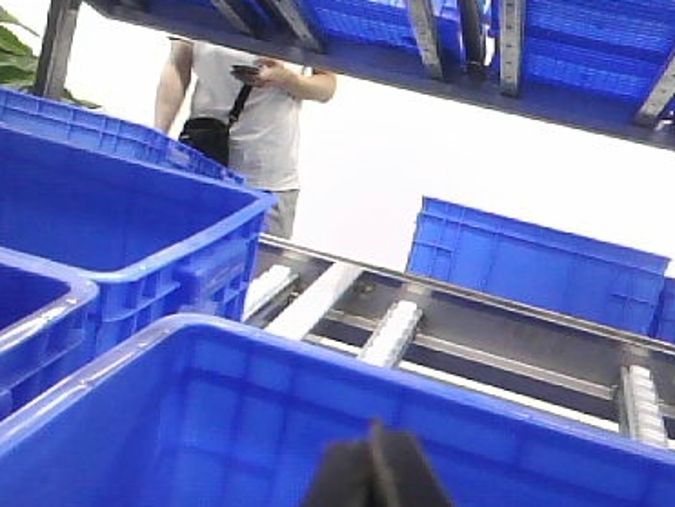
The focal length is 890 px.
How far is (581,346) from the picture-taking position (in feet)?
3.82

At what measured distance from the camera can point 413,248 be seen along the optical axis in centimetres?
157.9

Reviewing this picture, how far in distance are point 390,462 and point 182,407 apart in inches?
17.48

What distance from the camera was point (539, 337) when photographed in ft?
3.85

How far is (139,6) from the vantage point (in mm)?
2058

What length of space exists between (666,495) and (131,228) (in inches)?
22.83

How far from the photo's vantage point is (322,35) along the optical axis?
6.694ft

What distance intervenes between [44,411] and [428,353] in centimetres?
81.9

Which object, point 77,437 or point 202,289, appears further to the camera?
point 202,289

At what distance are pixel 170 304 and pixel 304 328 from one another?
31.0 centimetres

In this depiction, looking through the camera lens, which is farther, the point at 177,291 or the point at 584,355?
the point at 584,355

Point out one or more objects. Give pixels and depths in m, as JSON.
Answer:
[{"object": "blue crate", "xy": [504, 464], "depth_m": 0.494}]

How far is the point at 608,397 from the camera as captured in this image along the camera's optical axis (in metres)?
1.13

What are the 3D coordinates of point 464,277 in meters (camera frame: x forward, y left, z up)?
(1.571, -0.224, -0.042)

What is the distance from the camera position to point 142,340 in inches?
19.00

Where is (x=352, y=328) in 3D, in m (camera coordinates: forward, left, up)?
(1.144, -0.019, -0.096)

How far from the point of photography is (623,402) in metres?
1.06

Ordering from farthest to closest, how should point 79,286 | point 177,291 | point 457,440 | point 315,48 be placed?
point 315,48 > point 177,291 > point 79,286 > point 457,440
